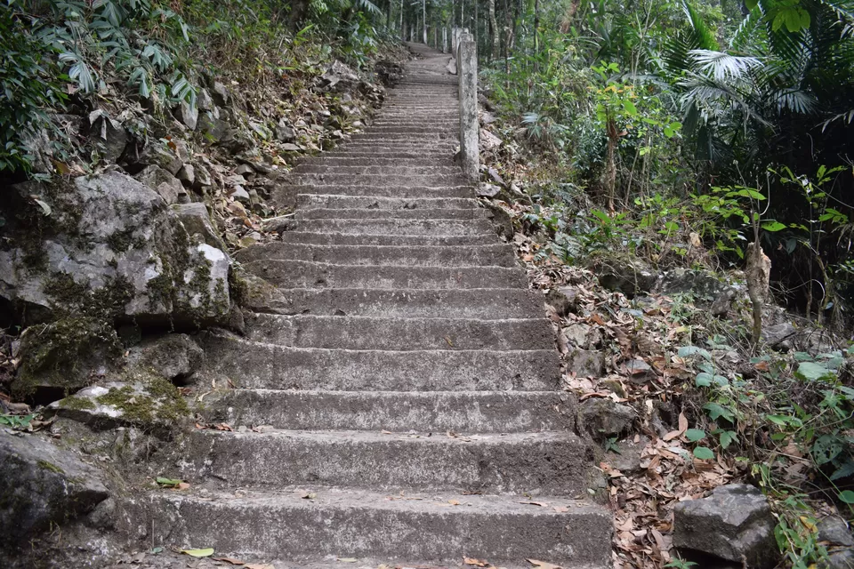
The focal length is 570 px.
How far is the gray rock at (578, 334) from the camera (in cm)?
395.1
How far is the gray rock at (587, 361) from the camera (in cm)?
373.0
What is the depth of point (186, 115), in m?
5.39
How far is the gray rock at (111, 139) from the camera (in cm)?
392.6
